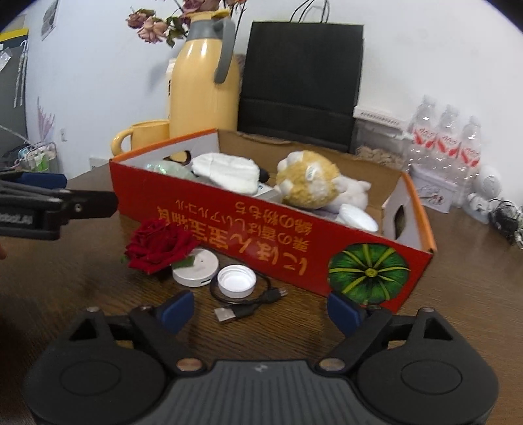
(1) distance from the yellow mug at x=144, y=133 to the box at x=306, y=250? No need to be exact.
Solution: 43cm
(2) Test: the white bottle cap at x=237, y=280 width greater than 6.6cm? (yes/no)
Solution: No
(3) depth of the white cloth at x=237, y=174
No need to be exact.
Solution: 25cm
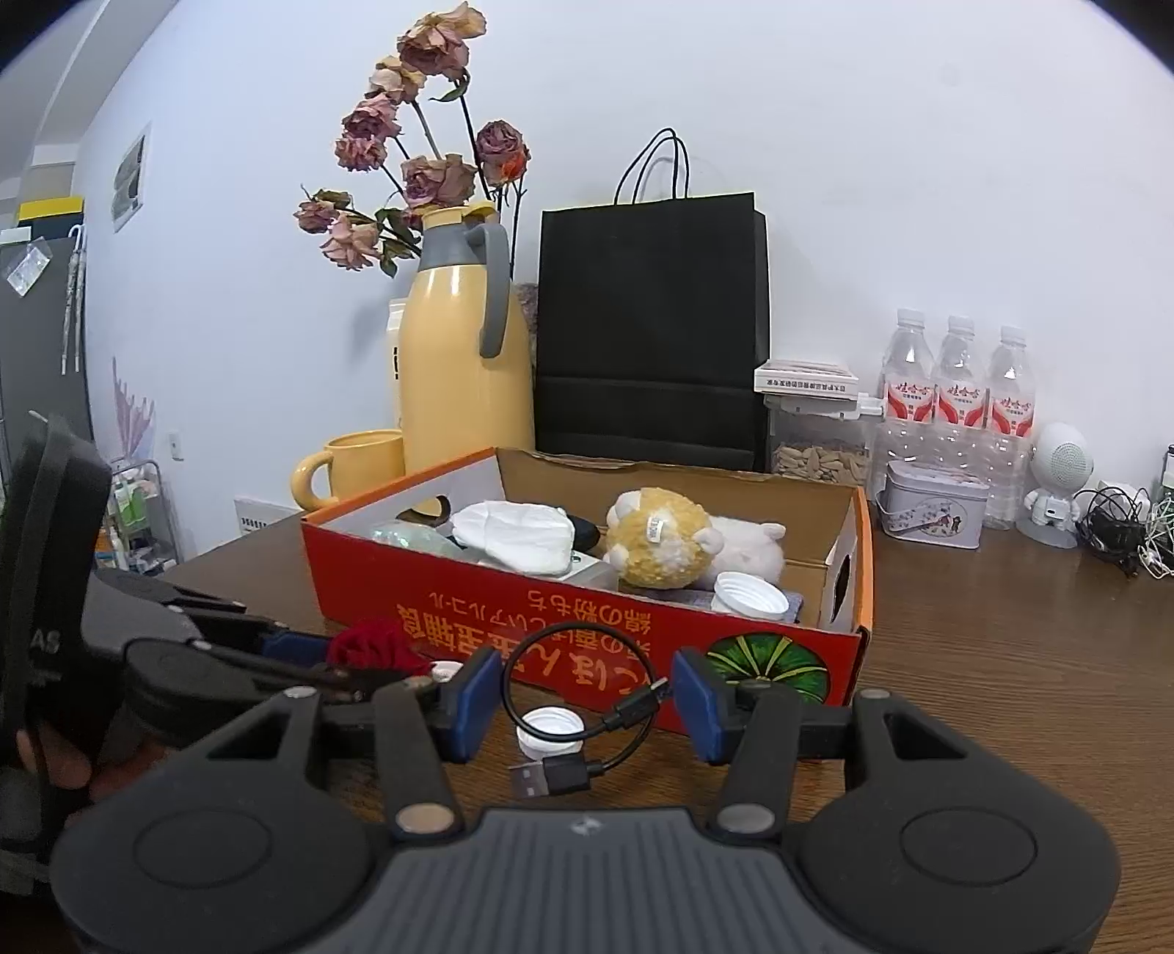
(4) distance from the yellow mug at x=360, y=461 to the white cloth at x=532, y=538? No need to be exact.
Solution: 31cm
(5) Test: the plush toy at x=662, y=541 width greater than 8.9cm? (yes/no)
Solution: No
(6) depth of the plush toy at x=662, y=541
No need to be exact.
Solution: 28cm
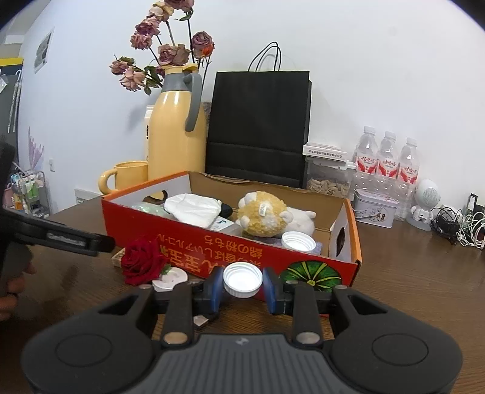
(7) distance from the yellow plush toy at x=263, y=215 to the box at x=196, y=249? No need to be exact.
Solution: 9cm
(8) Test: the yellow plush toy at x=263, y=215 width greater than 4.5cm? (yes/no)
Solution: Yes
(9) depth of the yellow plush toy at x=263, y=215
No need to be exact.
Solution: 26cm
